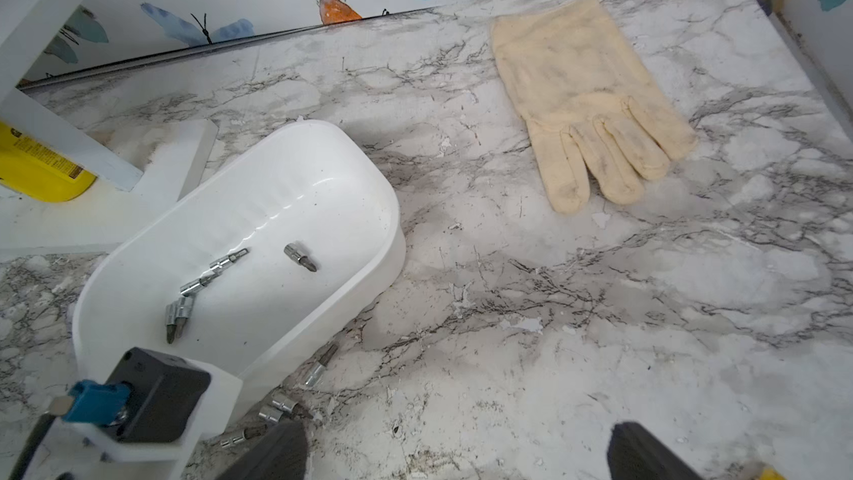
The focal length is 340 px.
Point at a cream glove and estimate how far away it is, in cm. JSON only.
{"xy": [580, 98], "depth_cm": 32.6}
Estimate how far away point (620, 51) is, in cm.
34.4
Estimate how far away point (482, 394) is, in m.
0.252
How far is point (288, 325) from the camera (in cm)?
29.3
